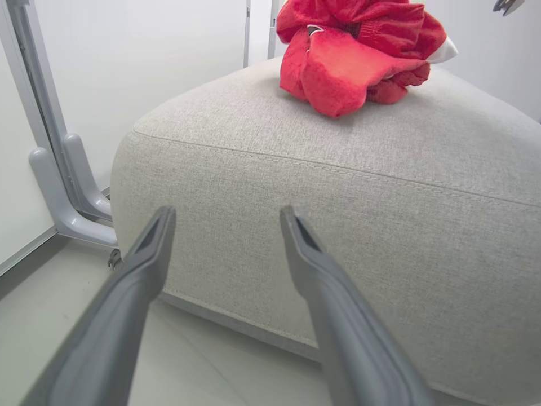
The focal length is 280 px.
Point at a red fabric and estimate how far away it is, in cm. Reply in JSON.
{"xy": [353, 64], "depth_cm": 26.2}
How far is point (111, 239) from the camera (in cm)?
54.8
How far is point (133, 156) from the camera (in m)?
0.32
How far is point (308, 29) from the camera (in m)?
0.30
